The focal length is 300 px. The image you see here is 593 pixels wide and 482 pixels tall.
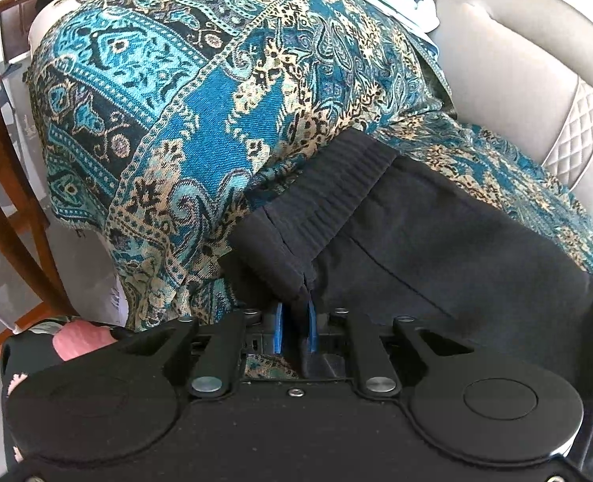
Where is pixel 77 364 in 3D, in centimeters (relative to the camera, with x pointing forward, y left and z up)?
(5.6, 5.7, -3.3)

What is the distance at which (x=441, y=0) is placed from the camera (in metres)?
0.40

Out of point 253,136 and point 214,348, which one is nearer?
point 214,348

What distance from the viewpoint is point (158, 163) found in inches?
6.14

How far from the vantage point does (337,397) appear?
57 millimetres

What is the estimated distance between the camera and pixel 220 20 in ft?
0.58

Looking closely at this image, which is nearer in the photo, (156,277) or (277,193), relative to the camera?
(156,277)

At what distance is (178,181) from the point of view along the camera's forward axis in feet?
0.53

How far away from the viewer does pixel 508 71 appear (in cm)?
36.5

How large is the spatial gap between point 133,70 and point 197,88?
4.5 centimetres

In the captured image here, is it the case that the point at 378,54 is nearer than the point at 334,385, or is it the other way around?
the point at 334,385

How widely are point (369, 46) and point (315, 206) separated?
0.858 feet

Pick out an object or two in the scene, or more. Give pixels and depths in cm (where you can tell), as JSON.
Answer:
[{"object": "teal patterned blanket", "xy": [178, 116], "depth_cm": 15.9}, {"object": "ribbed waistband", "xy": [324, 183], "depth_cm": 19.6}, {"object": "wooden chair", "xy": [4, 215]}]

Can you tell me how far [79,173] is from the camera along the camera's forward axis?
0.493 feet

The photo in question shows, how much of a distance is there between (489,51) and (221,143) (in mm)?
538

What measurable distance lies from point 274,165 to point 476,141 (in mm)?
357

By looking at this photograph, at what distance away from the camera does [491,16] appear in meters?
0.35

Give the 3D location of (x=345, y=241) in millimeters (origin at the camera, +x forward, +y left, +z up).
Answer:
(182, -30, 0)
